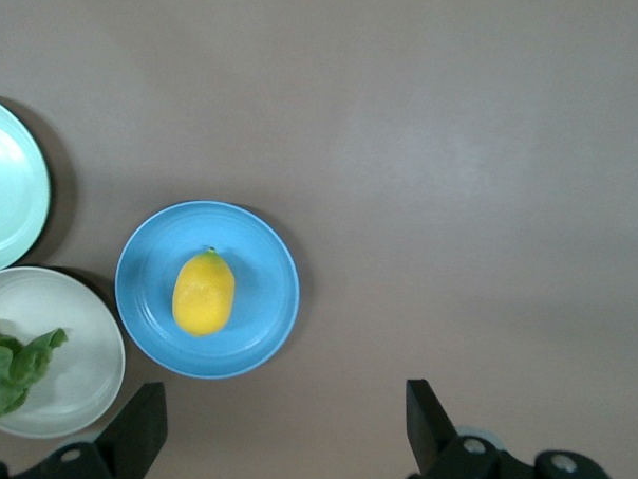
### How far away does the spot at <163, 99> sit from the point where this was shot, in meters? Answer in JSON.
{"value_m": 0.436}

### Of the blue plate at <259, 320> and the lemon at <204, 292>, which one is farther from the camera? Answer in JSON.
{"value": "blue plate"}

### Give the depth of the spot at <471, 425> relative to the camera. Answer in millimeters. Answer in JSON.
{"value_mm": 494}

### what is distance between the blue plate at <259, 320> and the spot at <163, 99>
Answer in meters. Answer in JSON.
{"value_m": 0.263}

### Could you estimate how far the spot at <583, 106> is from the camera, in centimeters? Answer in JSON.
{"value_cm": 44.4}

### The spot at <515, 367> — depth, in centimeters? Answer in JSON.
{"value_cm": 48.5}

